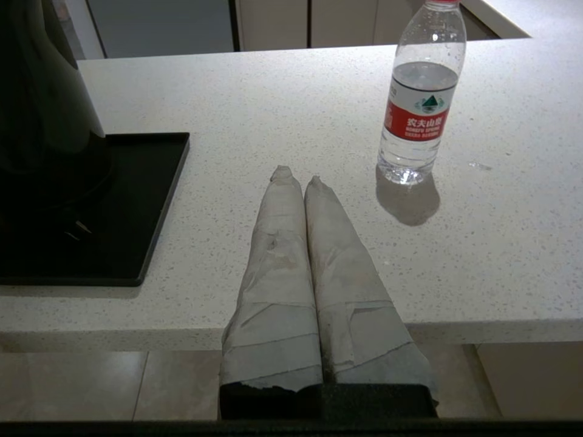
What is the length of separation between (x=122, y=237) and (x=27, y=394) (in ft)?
3.22

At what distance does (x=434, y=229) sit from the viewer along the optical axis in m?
0.40

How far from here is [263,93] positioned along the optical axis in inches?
23.52

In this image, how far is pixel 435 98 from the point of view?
37.0 cm

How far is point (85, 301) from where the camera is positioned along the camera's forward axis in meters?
0.34

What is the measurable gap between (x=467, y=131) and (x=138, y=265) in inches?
16.90

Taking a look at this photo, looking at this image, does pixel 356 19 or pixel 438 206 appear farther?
pixel 356 19

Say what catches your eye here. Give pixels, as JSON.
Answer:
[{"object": "water bottle", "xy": [419, 103]}]

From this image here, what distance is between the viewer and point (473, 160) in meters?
0.47

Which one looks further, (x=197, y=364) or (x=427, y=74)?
(x=197, y=364)

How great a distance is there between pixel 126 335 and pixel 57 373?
981 mm

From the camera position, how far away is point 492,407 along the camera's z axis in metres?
1.09

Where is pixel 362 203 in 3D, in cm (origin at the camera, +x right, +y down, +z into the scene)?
(7.5, -1.5, 42.4)

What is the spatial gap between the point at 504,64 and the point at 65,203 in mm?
675

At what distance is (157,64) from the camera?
686 mm

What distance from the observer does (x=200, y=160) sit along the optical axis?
19.01 inches

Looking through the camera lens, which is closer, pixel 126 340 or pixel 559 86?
pixel 126 340

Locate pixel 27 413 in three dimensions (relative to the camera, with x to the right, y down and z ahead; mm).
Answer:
(-726, 534, 1009)
